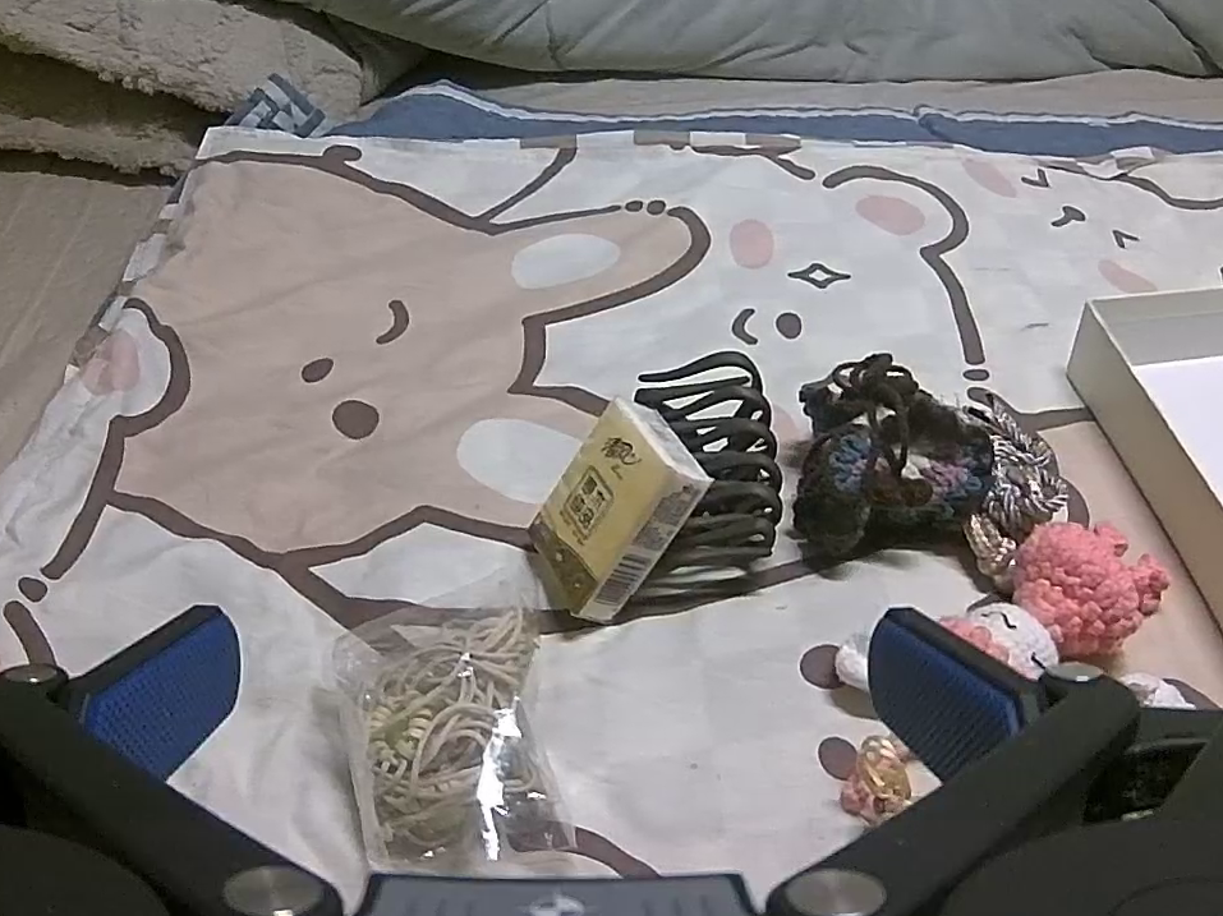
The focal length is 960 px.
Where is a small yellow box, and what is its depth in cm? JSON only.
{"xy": [621, 509], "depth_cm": 36.5}
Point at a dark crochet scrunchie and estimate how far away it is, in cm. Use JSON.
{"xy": [882, 465], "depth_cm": 38.6}
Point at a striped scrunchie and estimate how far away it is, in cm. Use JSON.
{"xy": [1017, 469], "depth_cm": 38.4}
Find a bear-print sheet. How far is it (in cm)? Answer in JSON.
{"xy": [427, 280], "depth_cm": 57.5}
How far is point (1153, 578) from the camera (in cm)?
35.2
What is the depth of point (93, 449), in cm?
44.7
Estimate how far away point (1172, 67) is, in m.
0.82
